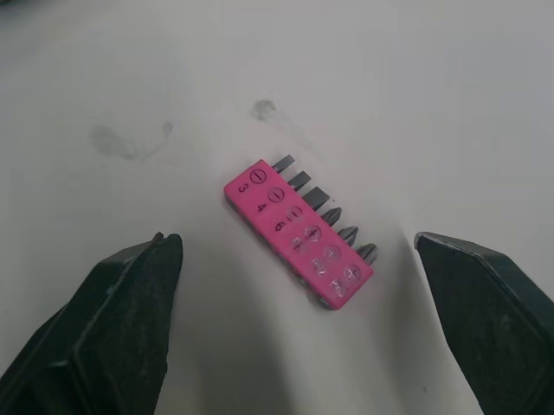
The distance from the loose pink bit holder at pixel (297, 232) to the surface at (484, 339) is 2.1 inches.
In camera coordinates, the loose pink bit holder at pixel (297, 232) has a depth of 4.0 inches.
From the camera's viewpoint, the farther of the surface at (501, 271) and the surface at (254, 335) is the surface at (254, 335).
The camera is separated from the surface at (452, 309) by 3.2 inches.
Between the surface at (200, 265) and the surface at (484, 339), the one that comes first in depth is the surface at (484, 339).
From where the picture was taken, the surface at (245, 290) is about 4.0 inches away.
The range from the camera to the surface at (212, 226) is 4.3 inches.
